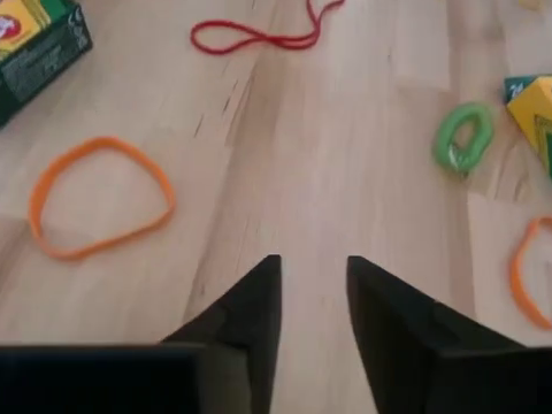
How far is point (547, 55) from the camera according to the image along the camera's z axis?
298mm

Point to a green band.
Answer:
[464, 136]

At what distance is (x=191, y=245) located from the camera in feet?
0.56

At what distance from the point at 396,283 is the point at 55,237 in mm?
145

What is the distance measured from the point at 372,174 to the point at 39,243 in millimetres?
166

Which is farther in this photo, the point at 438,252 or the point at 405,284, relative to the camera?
the point at 438,252

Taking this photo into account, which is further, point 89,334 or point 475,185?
point 475,185

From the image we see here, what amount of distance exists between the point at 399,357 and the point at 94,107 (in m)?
0.19

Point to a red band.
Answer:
(257, 35)

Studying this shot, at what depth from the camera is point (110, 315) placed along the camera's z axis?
152 millimetres

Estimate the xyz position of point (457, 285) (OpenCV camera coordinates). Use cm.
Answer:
(9.3, 4.0, 18.8)

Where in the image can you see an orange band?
(101,196)

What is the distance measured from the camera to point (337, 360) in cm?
16.1

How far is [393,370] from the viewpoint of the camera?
0.07 metres

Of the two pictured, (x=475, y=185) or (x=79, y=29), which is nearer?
(x=79, y=29)

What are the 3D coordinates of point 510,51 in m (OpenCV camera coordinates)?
(0.186, -0.124, 0.291)

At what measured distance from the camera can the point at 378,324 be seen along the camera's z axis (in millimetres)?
79

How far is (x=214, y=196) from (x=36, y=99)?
104 mm

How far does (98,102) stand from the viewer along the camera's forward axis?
0.20 metres

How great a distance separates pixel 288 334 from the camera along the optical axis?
162mm
